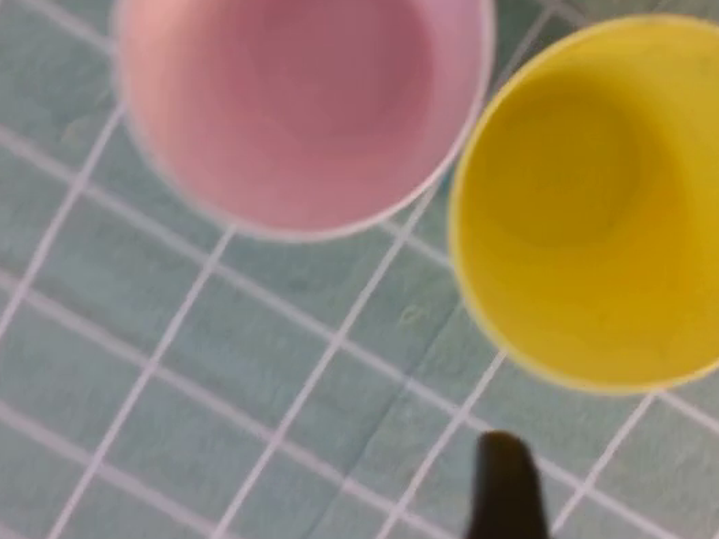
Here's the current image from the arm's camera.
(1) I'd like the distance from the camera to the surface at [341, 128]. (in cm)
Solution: 24.7
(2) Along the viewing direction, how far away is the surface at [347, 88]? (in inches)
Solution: 9.8
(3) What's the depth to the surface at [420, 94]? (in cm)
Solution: 24.5
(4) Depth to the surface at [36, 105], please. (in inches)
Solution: 10.2
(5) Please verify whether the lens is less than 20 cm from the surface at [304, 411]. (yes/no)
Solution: No
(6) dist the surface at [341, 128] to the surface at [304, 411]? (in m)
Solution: 0.095
